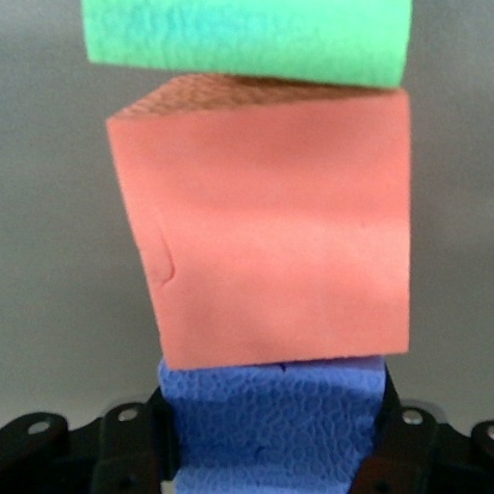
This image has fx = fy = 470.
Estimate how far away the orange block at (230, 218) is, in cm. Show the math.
True size: about 5.7 cm
Endpoints: (131, 225), (408, 207)
Apparent size = sqrt((408 - 131)^2 + (225 - 207)^2) = 278 px
Depth = focal length * true size / apparent size = 470 * 5.7 / 278 = 9.6 cm
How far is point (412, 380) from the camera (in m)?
0.188
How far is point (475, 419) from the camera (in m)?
0.198
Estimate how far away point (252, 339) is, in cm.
10.7
